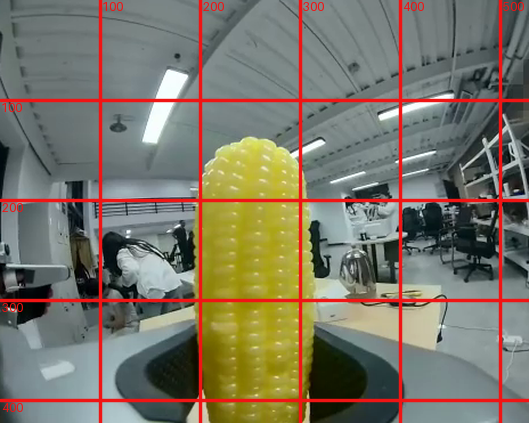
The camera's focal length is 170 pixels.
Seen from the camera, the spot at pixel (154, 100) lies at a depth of 1.36 m.
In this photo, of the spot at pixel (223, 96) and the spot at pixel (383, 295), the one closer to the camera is the spot at pixel (383, 295).
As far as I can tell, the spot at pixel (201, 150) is 3.15 m from the camera.
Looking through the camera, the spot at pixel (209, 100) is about 2.01 m away.
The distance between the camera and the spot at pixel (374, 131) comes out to 3.28 m.
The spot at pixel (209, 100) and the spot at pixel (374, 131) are 3.32 m apart.
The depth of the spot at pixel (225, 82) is 1.78 m.
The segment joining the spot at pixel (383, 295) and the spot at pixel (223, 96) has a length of 2.50 m.
